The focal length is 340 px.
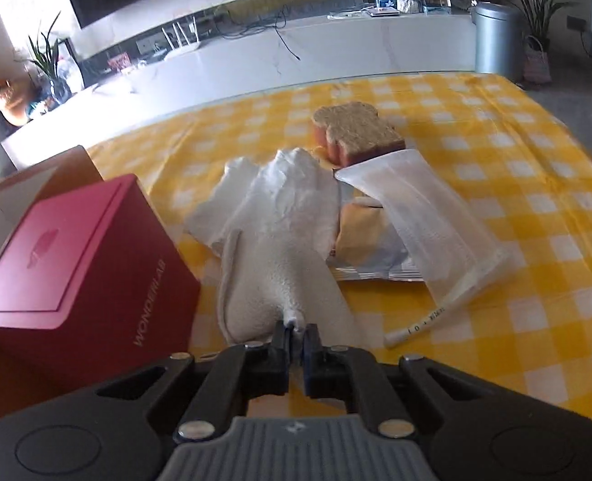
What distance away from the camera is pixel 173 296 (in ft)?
0.743

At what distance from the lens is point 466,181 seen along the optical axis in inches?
11.73

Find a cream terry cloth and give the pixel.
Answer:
(279, 280)

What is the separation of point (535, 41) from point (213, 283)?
186.2 centimetres

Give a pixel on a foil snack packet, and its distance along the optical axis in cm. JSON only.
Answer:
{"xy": [362, 239], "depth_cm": 23.3}

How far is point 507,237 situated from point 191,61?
1.665m

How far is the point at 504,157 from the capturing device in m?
0.311

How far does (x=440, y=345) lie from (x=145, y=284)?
0.627ft

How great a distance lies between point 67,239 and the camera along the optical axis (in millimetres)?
166

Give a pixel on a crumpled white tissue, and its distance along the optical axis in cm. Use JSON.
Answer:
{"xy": [283, 199], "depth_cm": 26.8}

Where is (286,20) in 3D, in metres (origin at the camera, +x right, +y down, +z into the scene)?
(-0.051, -1.127, 1.483)

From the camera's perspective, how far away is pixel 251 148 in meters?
0.404

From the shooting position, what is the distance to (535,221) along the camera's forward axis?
24.7 centimetres

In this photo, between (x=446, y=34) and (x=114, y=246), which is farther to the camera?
(x=446, y=34)

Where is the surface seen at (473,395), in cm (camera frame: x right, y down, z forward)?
(4.2, 3.7, 6.7)

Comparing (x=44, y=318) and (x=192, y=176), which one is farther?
(x=192, y=176)

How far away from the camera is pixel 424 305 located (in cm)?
22.1

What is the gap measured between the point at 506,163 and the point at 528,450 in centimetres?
34.0

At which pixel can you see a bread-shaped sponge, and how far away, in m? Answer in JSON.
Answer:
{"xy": [355, 128], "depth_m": 0.333}

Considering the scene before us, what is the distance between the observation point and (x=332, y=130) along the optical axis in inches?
13.27

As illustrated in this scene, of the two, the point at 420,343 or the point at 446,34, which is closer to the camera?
the point at 420,343

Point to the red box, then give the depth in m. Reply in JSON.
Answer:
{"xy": [76, 266], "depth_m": 0.147}

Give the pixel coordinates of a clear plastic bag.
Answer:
(426, 226)
